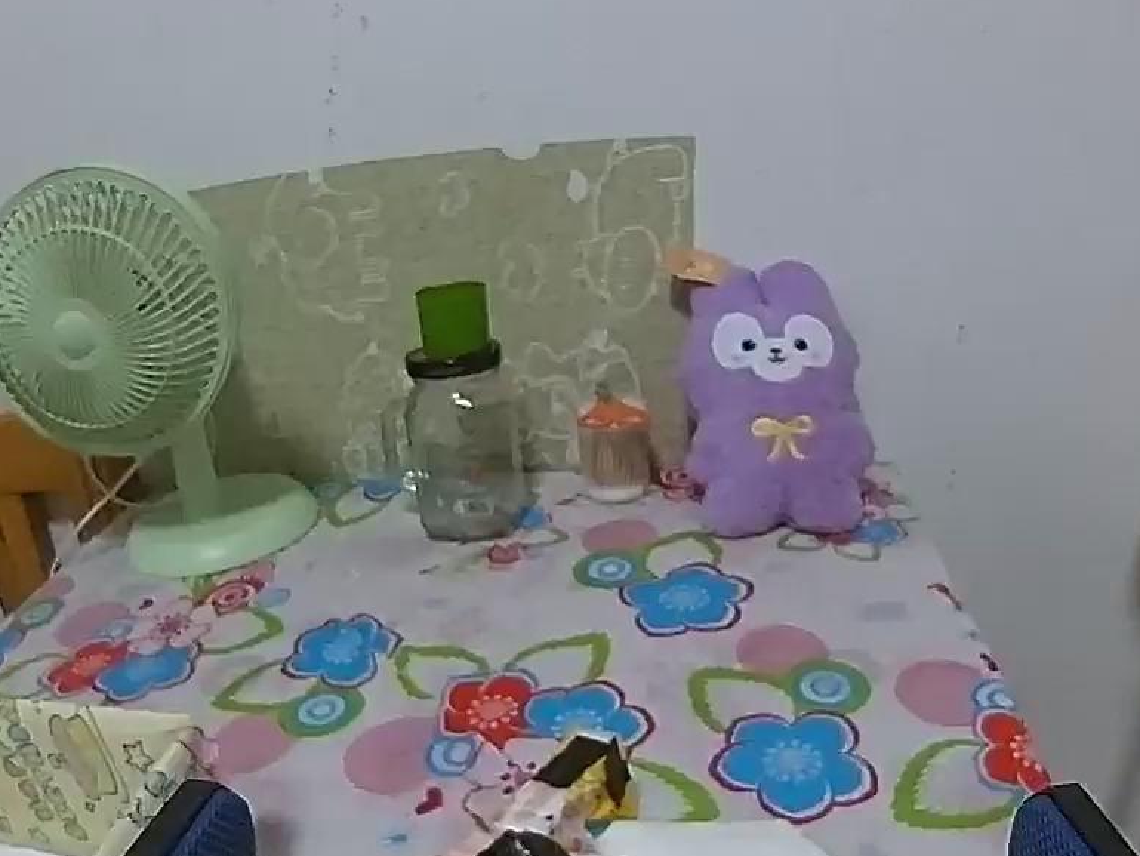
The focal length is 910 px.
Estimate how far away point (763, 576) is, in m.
0.60
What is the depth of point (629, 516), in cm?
70.1
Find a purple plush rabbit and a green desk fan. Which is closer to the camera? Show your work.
Purple plush rabbit: at (780, 447), depth ≈ 63.7 cm
Green desk fan: at (105, 320), depth ≈ 52.5 cm
Depths: 52.5 < 63.7
Closer to the camera: green desk fan
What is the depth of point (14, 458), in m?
0.78
